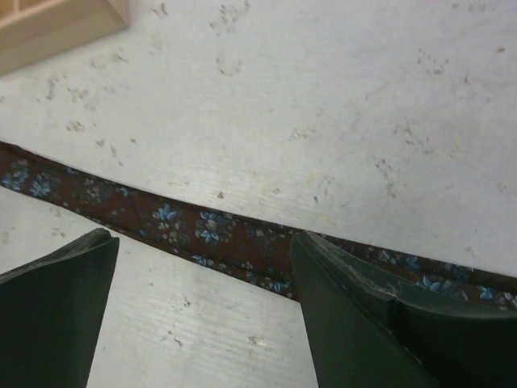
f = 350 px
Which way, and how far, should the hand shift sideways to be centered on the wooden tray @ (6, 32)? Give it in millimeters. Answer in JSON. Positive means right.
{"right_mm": -178}
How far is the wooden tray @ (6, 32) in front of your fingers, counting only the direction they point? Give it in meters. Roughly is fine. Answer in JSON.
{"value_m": 0.23}
